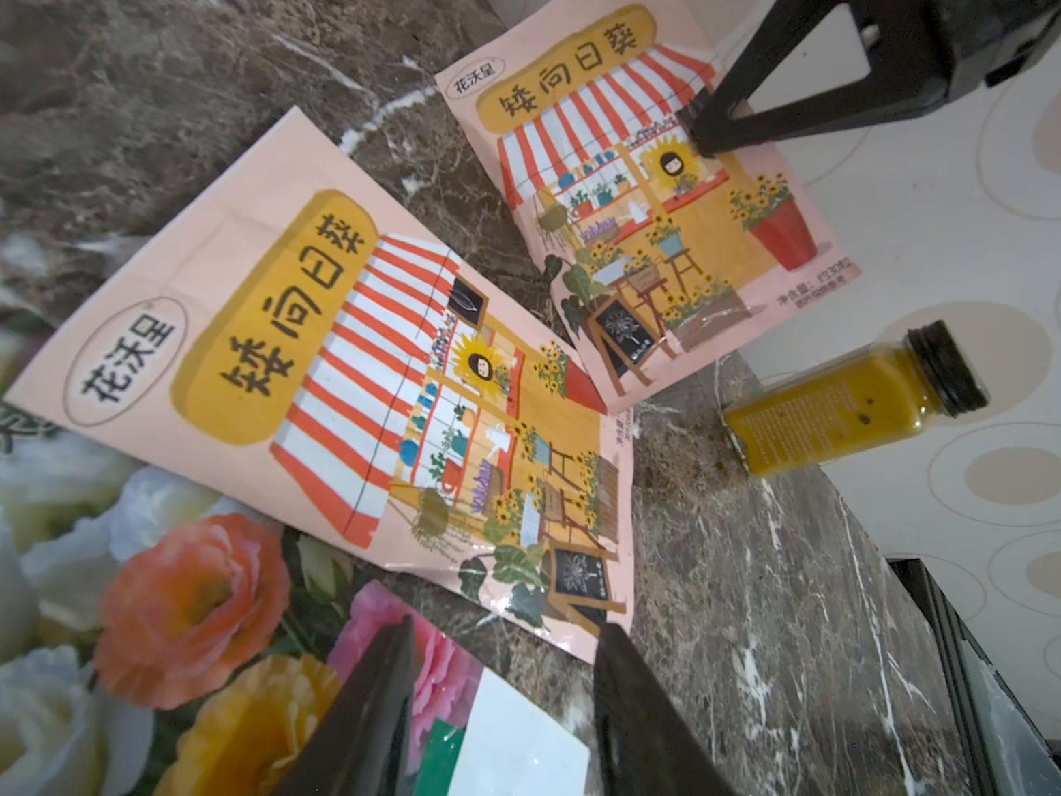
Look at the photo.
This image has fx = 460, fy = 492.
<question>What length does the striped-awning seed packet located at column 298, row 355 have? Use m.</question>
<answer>0.178</answer>
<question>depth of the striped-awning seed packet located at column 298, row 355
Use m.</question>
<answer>0.122</answer>
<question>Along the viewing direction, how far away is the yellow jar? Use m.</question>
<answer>0.221</answer>
